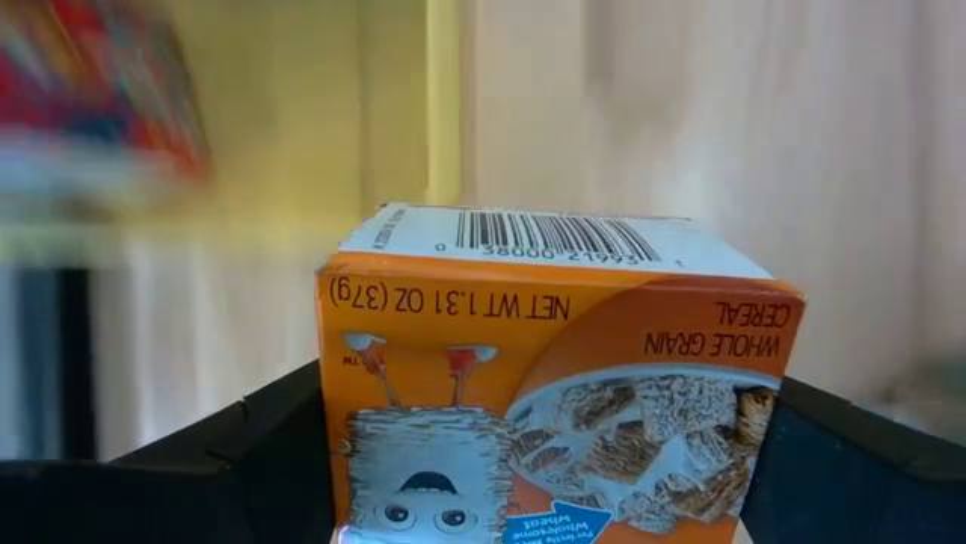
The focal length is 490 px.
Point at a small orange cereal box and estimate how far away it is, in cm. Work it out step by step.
Location: (559, 377)
Edges: (323, 374), (784, 374)
Span in pixels = 784 - 323 = 461 px
True span ≈ 6.8 cm
Distance from the camera = focal length · true span / span in pixels = 490 · 6.8 / 461 = 7.2 cm
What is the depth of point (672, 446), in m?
0.076
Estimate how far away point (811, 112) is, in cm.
18.0
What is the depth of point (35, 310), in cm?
22.1
